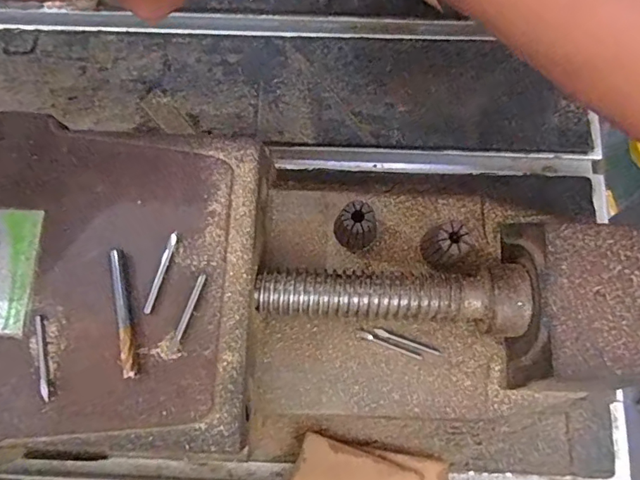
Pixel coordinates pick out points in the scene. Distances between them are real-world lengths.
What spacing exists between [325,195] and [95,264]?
109 millimetres

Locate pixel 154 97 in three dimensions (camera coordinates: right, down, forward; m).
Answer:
(-0.113, -0.097, 0.314)

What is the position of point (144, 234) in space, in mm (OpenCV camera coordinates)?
(-72, -2, 187)

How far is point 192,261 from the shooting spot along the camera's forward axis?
18.5 cm

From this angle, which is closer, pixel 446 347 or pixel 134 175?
pixel 134 175

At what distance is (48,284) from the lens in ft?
0.60

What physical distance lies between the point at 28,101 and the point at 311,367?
269 mm

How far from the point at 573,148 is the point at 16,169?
1.049ft

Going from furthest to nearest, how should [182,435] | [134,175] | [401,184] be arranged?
[401,184], [134,175], [182,435]

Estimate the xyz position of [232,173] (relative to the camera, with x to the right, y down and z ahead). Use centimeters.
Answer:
(-3.7, -2.8, 19.3)

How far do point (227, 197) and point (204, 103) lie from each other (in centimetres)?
14.9

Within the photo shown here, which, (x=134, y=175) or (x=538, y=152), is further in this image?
(x=538, y=152)

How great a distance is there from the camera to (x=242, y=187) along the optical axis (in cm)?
19.2

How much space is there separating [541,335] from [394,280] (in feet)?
0.20

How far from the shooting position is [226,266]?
18.5 centimetres

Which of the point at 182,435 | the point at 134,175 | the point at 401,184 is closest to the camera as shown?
the point at 182,435

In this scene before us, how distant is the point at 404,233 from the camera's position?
227 mm

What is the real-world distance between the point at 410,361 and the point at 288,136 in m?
0.17

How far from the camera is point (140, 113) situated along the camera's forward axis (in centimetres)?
31.1

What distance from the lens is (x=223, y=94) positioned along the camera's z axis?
31.4cm

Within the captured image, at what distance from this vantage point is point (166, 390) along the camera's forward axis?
0.573ft

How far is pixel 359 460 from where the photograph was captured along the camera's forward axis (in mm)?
256

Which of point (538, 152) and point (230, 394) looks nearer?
point (230, 394)
